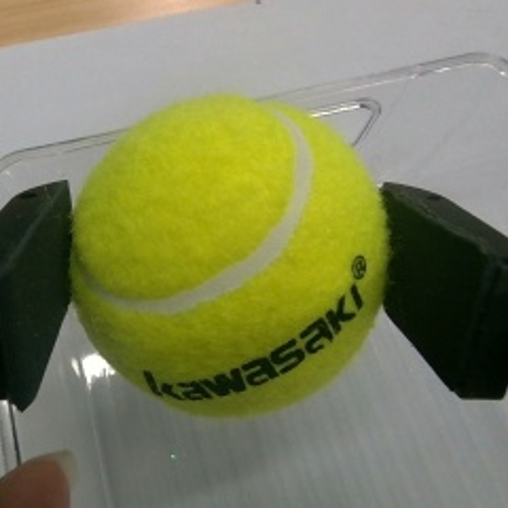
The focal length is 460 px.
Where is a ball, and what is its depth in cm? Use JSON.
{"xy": [227, 255], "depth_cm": 6.3}
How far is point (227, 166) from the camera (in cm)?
6.6
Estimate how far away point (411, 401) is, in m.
0.165
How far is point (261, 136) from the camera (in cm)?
6.9
